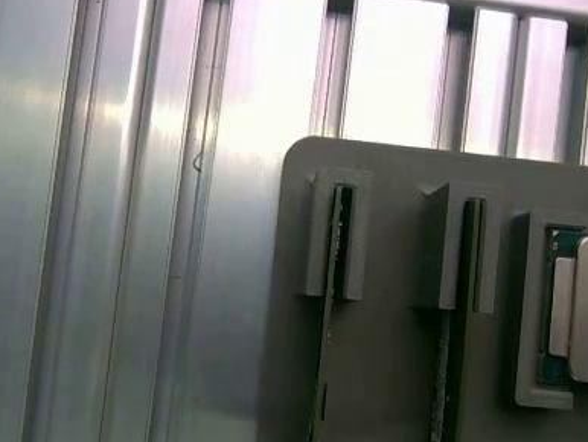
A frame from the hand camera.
Does the desk at pixel (22, 291) sit beyond the 8 centimetres mark from the camera?
yep
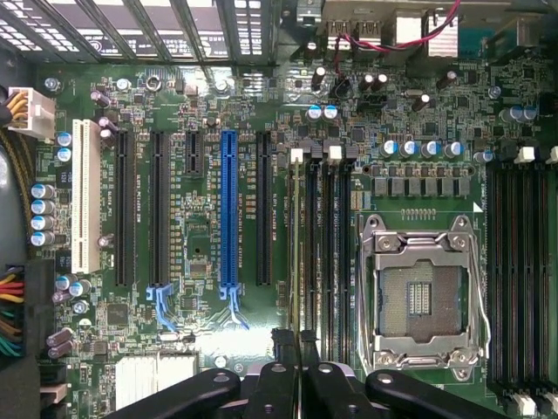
Does the empty CPU socket at pixel (422, 291) sit beyond the 51 centimetres mark from the camera?
nope
